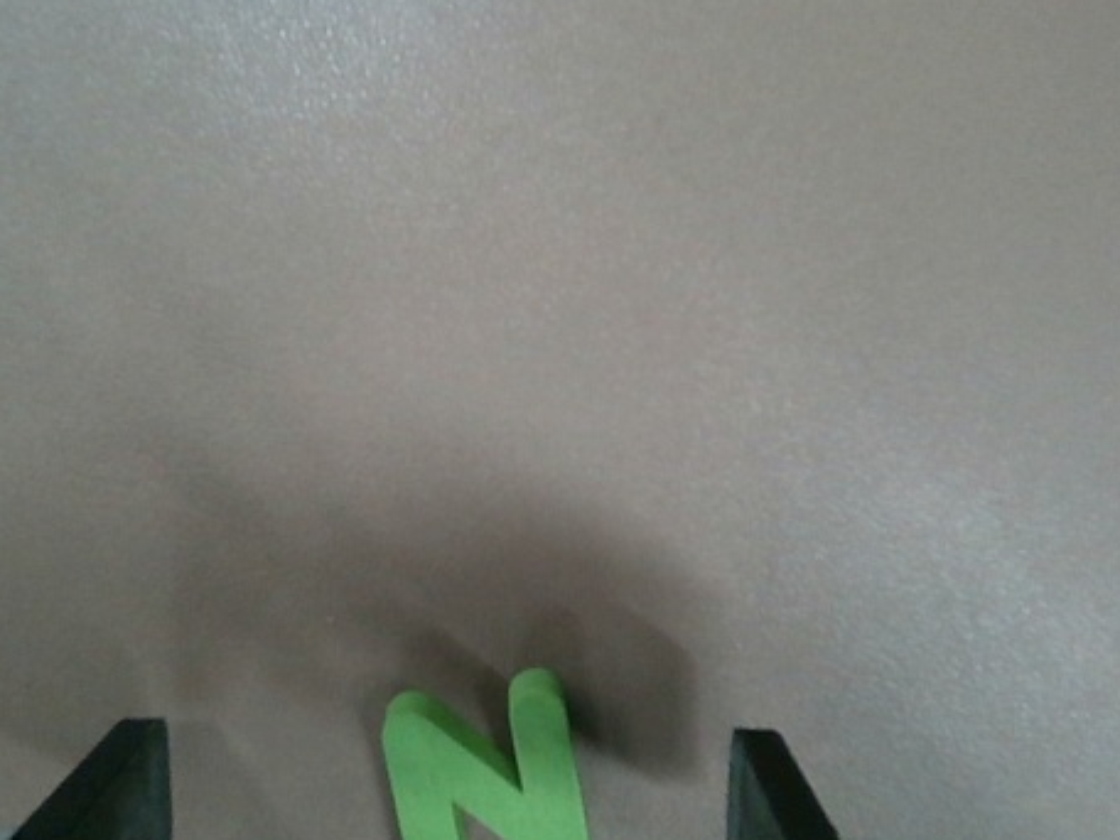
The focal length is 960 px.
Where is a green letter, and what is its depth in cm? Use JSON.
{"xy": [450, 772], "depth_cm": 15.2}
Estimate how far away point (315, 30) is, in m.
0.144
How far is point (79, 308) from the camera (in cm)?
14.7
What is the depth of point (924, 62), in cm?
14.7
